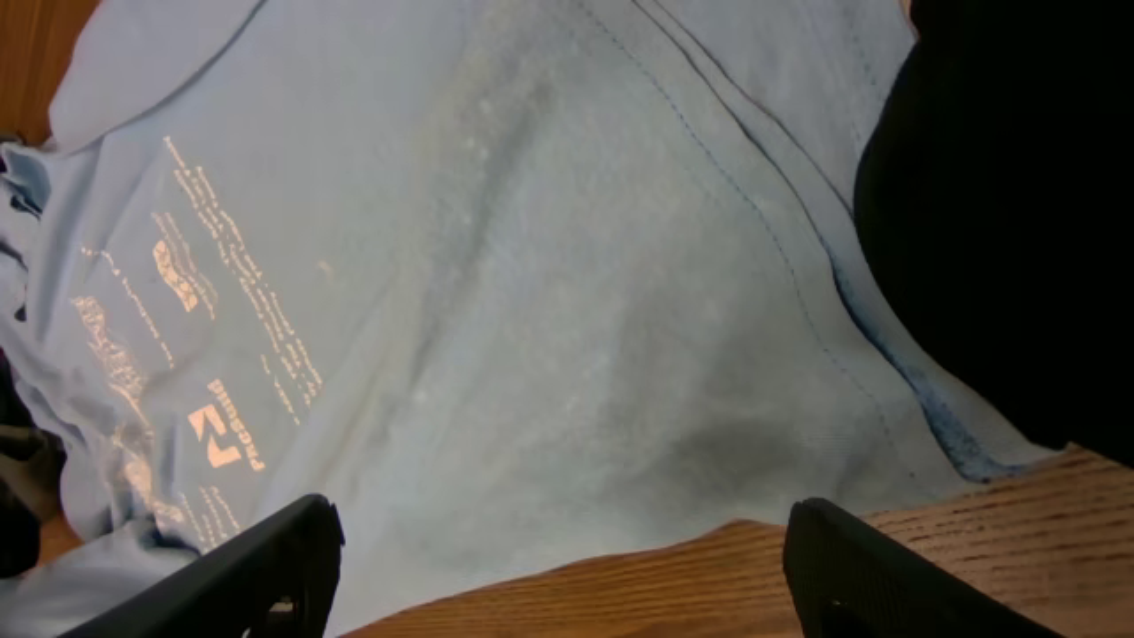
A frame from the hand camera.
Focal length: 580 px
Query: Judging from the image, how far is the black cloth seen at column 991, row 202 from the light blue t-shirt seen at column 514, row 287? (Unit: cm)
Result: 12.3 cm
